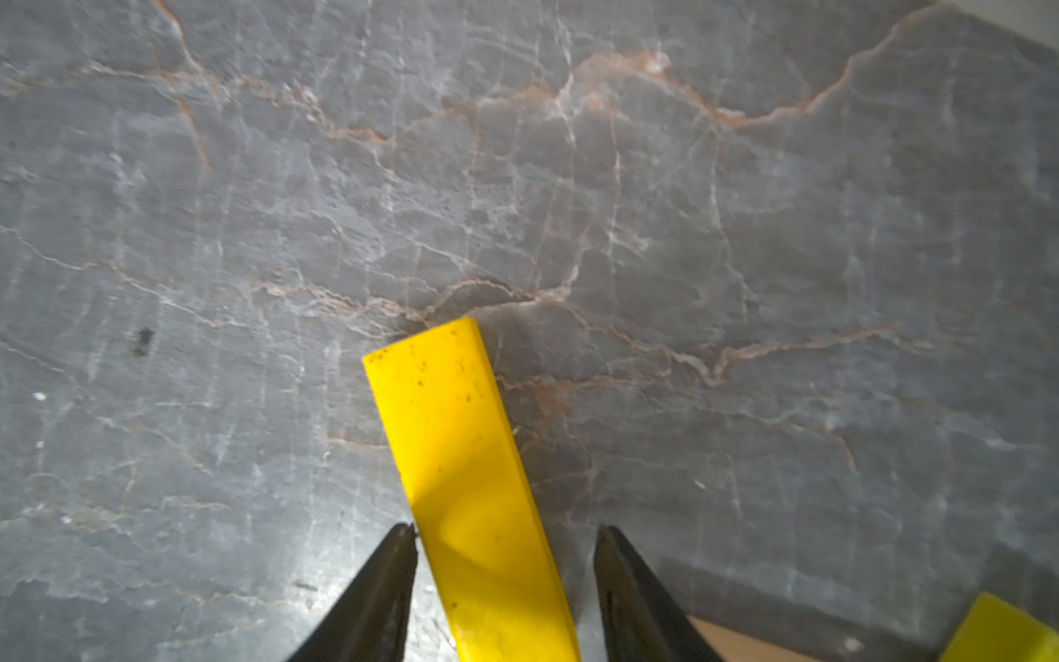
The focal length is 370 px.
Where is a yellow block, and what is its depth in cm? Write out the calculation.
Pixel: (432, 380)
Edges: (416, 523), (528, 486)
Span in the image = √((528 − 416)² + (523 − 486)²) = 118 px
Real span ≈ 2.9 cm
Depth = focal length × real span ÷ span in the image = 370 × 2.9 ÷ 118 = 9.1 cm
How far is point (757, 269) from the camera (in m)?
0.106
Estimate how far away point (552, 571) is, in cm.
8.9
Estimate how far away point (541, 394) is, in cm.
10.9
